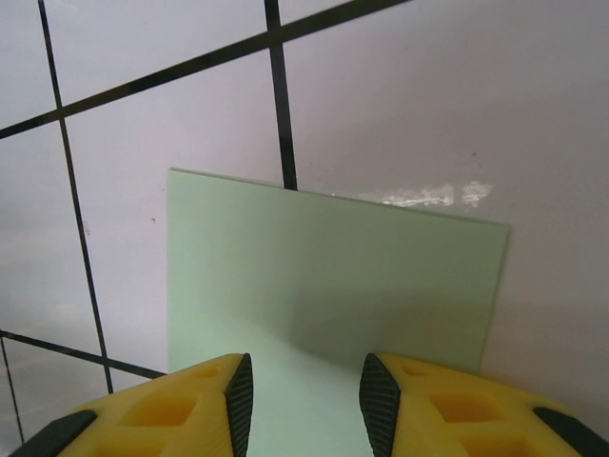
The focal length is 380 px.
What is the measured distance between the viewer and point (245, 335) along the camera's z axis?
0.11 metres

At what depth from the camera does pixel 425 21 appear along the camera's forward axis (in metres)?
0.07

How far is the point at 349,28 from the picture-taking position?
0.08 meters

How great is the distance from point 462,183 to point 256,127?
0.05 m

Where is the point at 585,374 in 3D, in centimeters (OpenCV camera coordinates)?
(5.2, 2.6, 6.9)

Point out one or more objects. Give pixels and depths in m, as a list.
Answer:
- sheet [333,276]: 0.093 m

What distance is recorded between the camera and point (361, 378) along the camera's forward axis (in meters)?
0.09

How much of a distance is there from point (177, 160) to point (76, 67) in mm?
59

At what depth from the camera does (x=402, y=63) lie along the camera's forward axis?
0.251ft

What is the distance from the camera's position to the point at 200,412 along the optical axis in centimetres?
6.4

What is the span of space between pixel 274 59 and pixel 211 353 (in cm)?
8.9

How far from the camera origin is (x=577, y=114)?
6.3 cm

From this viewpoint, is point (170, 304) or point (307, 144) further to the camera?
point (170, 304)

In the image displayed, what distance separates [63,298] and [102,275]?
3.6cm

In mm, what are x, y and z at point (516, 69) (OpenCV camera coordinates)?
(38, -29, 67)

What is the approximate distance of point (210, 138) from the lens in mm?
106

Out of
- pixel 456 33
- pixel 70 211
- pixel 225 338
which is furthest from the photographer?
pixel 70 211

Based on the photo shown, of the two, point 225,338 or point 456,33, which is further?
point 225,338
